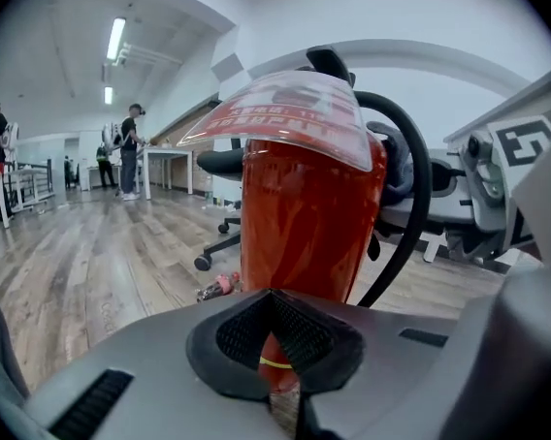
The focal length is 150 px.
The point at (x=219, y=148) appears at a camera distance of 1.44 m.
The depth of the point at (x=229, y=192) is 1.50 m.
The distance between the lens and the point at (x=155, y=286) is 0.39 m.
In camera coordinates, the point at (x=194, y=122) has a depth of 1.97 m.
Between the point at (x=223, y=95) and the point at (x=192, y=108), the one more in the foreground is the point at (x=223, y=95).
